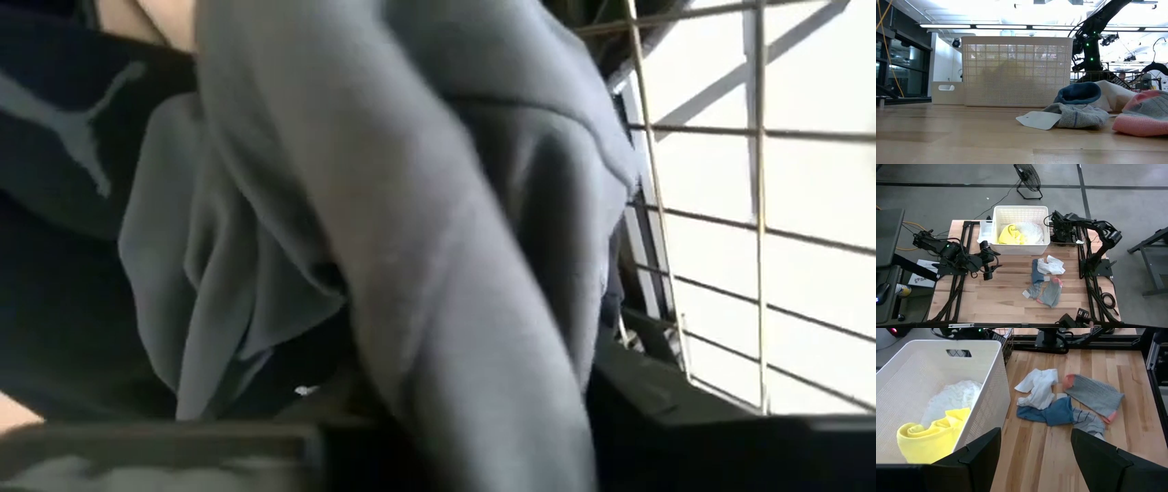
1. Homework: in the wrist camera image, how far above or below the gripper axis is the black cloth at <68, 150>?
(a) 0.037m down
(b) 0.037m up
b
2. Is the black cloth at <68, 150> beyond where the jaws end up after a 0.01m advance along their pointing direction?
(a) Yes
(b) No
a
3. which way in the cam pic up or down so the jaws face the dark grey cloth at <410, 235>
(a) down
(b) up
b
